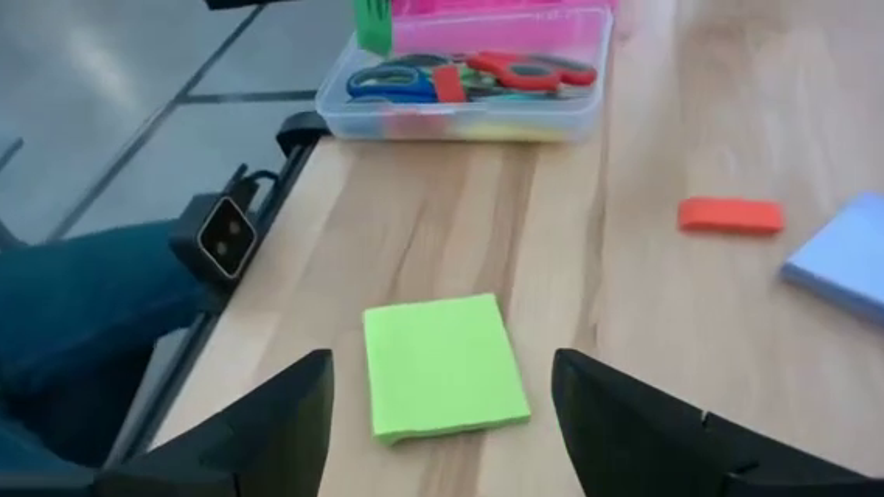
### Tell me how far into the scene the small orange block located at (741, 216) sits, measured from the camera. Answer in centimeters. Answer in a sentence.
I'd estimate 27.9 cm.

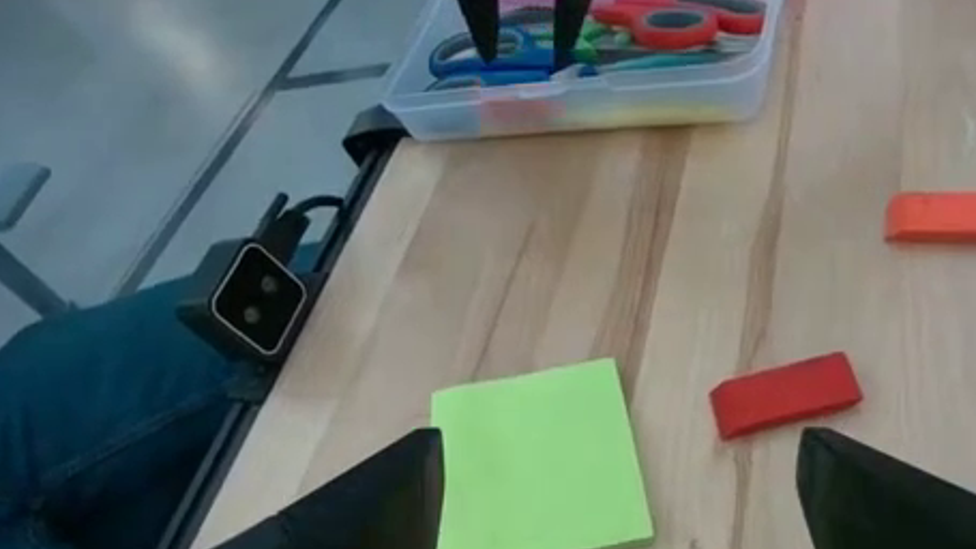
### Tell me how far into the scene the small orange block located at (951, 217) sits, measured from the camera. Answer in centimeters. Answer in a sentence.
I'd estimate 26.0 cm.

